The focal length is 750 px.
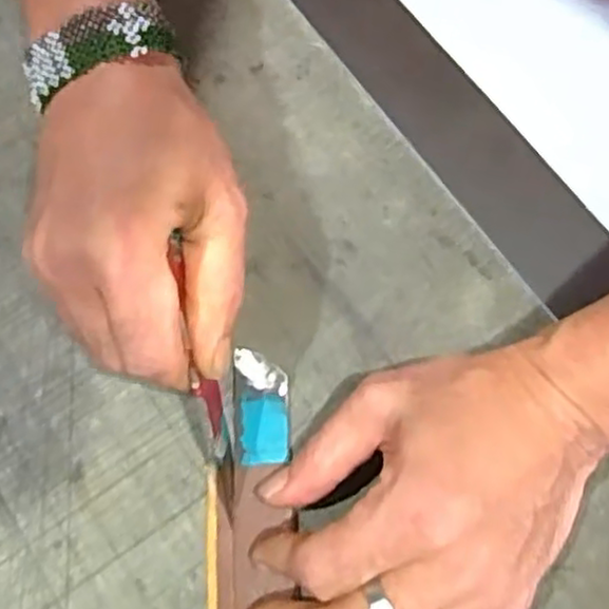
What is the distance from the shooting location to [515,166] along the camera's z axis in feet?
1.16

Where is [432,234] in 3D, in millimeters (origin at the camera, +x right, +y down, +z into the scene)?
(62, -35, 355)

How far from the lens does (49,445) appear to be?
1.092 feet

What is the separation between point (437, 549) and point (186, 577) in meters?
0.12

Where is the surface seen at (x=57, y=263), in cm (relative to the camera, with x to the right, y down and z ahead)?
(-8.2, -1.5, 25.2)

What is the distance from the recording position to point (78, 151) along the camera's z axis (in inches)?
10.42

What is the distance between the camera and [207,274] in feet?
0.91

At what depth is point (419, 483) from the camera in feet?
0.84

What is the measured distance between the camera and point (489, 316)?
343 millimetres

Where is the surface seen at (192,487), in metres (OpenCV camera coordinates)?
(-0.047, 0.075, 0.328)

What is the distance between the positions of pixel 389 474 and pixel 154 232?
11.6 cm

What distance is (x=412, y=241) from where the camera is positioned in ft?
1.16

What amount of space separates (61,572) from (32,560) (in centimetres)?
1.3

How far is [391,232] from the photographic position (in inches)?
13.99

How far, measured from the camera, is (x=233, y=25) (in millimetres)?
383
